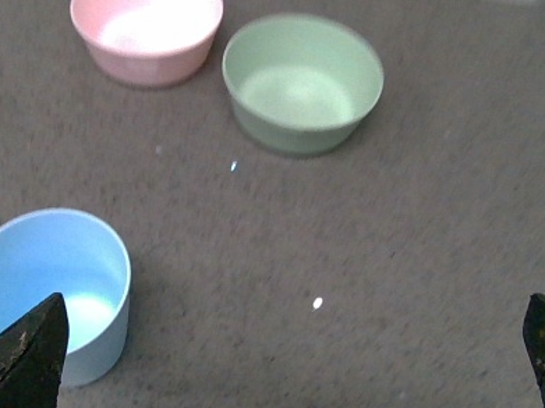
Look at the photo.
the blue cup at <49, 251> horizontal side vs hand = Left
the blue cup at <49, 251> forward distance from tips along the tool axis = 16.6 centimeters
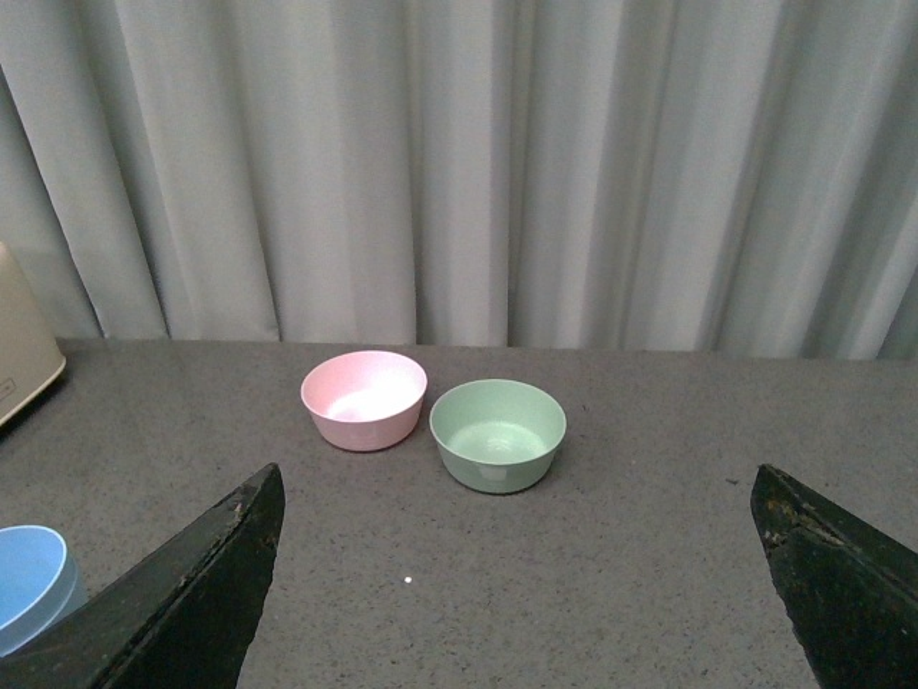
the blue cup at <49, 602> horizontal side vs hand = Left
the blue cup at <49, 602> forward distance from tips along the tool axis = 11.7 centimeters
